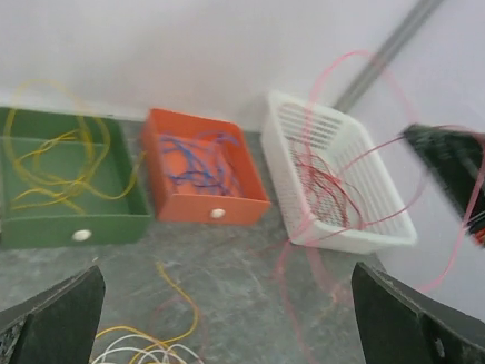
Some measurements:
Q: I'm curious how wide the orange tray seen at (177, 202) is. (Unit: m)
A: Approx. 0.197 m
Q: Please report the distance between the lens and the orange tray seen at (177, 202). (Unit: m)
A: Approx. 0.656 m
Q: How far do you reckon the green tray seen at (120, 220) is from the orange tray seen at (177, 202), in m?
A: Approx. 0.106 m
